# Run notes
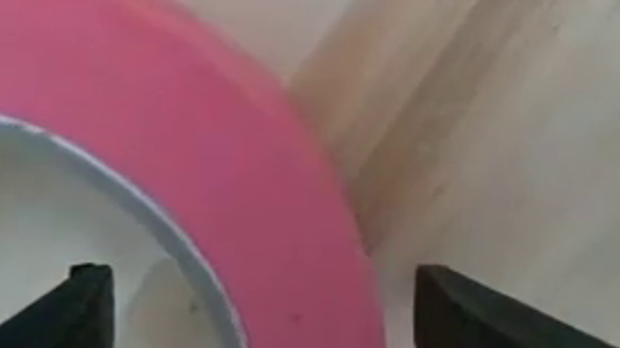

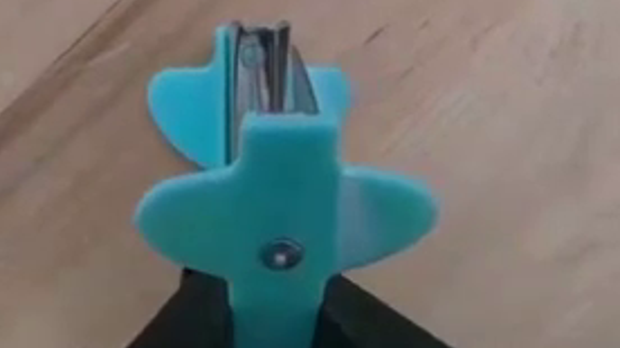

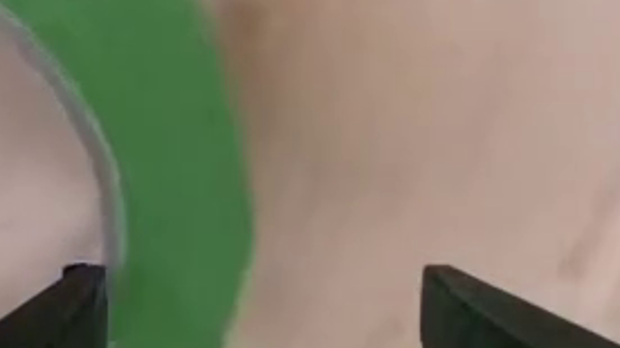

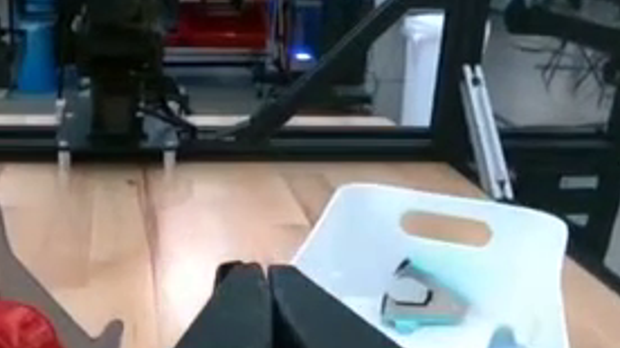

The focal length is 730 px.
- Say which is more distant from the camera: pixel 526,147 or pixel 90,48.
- Pixel 526,147
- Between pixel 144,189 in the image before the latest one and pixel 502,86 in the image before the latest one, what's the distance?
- 6.8 centimeters
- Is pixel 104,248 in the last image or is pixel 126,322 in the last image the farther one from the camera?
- Pixel 104,248 in the last image
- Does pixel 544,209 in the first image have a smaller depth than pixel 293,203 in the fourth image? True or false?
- True
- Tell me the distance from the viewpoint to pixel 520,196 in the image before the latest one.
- 14.5 centimeters
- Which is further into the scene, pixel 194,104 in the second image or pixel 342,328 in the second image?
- Pixel 194,104 in the second image
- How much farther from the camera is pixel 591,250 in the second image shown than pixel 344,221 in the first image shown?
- 4.4 centimeters
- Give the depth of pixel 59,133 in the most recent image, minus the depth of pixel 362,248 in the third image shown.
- 59.2 centimeters
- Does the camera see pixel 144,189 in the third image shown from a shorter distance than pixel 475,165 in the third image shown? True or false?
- True
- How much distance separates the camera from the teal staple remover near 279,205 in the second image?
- 8.3 centimeters
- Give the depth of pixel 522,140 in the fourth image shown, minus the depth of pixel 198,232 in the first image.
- 76.9 centimeters
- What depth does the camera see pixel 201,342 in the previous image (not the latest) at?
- 11.4 centimeters
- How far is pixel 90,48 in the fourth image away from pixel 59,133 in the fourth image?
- 10.7 centimeters
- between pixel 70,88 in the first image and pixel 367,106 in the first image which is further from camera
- Pixel 367,106 in the first image
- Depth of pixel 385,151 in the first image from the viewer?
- 11.1 centimeters
